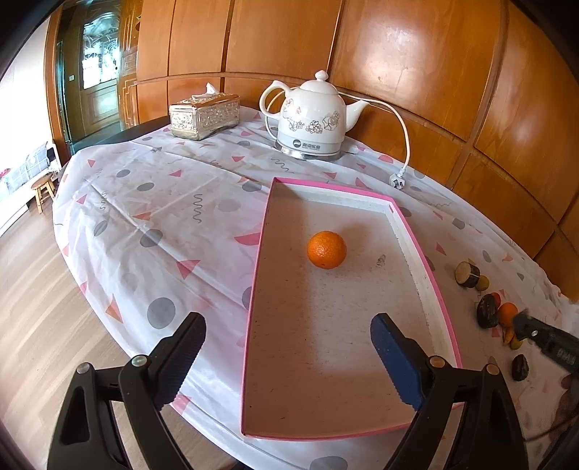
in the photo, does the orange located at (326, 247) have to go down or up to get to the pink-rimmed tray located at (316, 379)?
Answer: down
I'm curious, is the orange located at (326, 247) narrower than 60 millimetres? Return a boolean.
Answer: true
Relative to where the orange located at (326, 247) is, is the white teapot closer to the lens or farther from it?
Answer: farther
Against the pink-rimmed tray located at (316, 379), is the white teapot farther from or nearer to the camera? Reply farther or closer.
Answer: farther
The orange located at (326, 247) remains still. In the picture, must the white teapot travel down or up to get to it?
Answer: down
